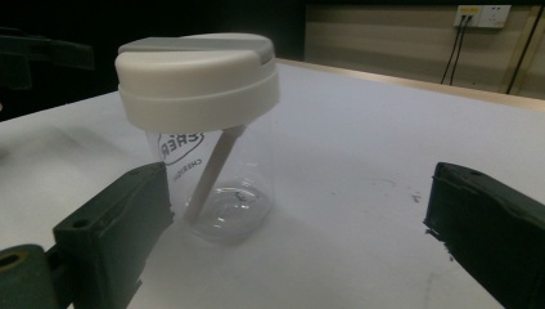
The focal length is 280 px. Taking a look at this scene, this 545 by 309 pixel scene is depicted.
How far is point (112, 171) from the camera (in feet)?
0.851

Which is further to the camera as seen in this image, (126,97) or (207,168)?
(207,168)

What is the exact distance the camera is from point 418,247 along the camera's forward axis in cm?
16.9

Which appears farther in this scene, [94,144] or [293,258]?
[94,144]

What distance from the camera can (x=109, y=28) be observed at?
707 millimetres

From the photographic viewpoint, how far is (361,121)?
1.048 ft

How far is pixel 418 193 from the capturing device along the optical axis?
21.1cm

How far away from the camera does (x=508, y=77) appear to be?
1.161 m

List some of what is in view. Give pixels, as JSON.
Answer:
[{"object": "pale stick", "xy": [212, 173]}]

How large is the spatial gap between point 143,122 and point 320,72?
1.341 feet

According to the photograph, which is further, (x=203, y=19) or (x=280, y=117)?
(x=203, y=19)

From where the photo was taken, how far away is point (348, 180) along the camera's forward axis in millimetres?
229

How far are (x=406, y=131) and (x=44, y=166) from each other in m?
0.369

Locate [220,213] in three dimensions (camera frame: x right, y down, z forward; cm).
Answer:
(-3.6, 4.2, 19.8)

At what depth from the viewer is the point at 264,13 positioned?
1.087 meters

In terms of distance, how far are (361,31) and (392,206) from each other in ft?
4.781

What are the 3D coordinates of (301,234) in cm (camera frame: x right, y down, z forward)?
(1.9, 5.3, 18.4)

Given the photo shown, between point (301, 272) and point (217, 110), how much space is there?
4.05 inches
